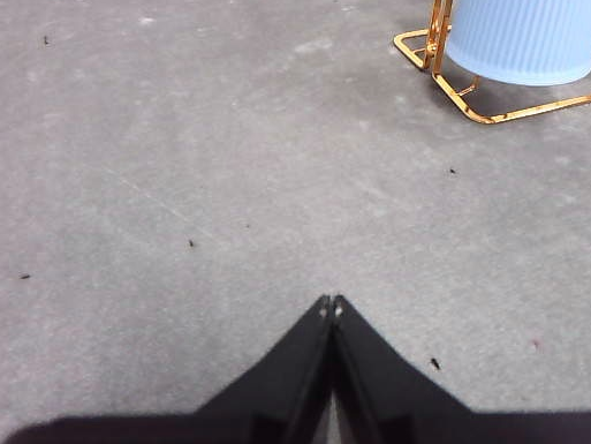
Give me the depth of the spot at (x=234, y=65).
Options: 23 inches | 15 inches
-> 15 inches
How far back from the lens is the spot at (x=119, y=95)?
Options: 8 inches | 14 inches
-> 14 inches
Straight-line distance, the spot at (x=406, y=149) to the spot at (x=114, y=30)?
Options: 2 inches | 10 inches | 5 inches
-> 10 inches
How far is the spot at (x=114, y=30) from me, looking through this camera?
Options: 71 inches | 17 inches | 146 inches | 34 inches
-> 17 inches
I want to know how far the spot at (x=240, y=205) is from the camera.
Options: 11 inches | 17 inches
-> 11 inches
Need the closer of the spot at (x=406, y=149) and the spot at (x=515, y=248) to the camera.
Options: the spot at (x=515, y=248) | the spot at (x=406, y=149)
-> the spot at (x=515, y=248)
